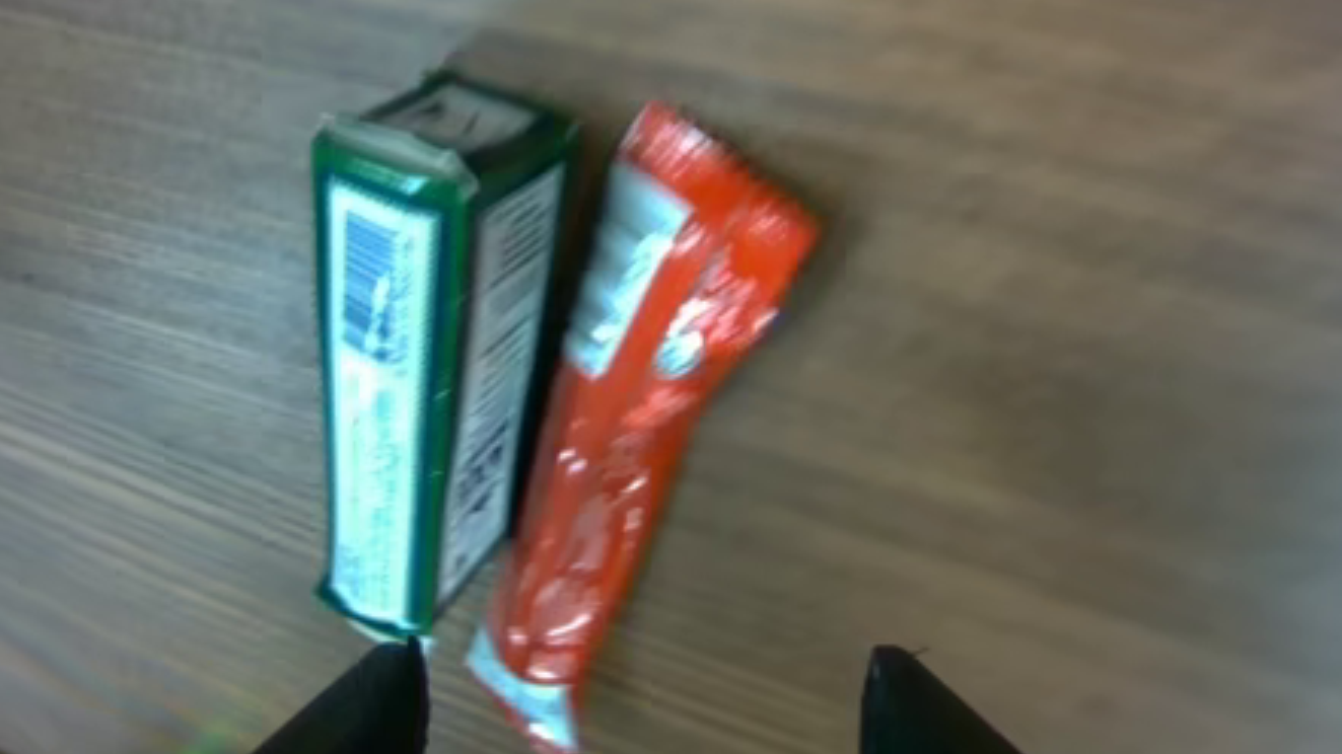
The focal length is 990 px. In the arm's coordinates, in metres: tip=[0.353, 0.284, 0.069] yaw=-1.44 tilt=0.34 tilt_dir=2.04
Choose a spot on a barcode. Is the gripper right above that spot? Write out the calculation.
Barcode: pixel (646, 211)
Going straight down, the gripper lands at: (802, 303)
Gap right in the image ≈ -0.023 m
Gap up in the image ≈ 0.016 m
Image right, in the arm's axes = (cos(yaw), sin(yaw)) = (cos(-1.44), sin(-1.44)) = (0.130, -0.991)
Image up, in the arm's axes = (-sin(yaw), cos(yaw)) = (0.991, 0.130)
Move = gap right × image right + gap up × image up = -0.023 × (0.130, -0.991) + 0.016 × (0.991, 0.130) = (0.013, 0.025) m
New position = tip + move = (0.353, 0.284) + (0.013, 0.025) = (0.366, 0.309) m
Distance to move = √(0.013² + 0.025²) = 0.028 m
Lined up (within 0.02 m)? 0.028 ≥ 0.02, so no
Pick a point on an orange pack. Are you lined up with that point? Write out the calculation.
Orange pack: pixel (701, 235)
Going straight down, the gripper lands at: (802, 303)
Gap right in the image ≈ -0.014 m
Gap up in the image ≈ 0.015 m
Image right, in the arm's axes = (cos(yaw), sin(yaw)) = (cos(-1.44), sin(-1.44)) = (0.130, -0.991)
Image up, in the arm's axes = (-sin(yaw), cos(yaw)) = (0.991, 0.130)
Move = gap right × image right + gap up × image up = -0.014 × (0.130, -0.991) + 0.015 × (0.991, 0.130) = (0.013, 0.016) m
New position = tip + move = (0.353, 0.284) + (0.013, 0.016) = (0.366, 0.300) m
Distance to move = √(0.013² + 0.016²) = 0.021 m
Lined up (within 0.02 m)? 0.021 ≥ 0.02, so no
